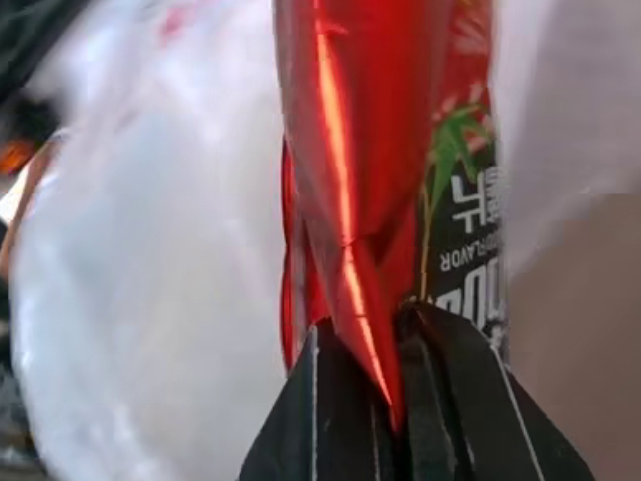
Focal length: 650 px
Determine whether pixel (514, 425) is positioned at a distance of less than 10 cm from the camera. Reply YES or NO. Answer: YES
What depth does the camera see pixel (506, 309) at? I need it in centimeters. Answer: 12.3
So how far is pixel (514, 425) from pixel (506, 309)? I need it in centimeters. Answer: 6.0
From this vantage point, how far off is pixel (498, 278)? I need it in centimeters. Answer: 12.0
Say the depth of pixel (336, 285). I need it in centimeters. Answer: 7.3
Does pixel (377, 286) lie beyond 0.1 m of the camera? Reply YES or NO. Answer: NO
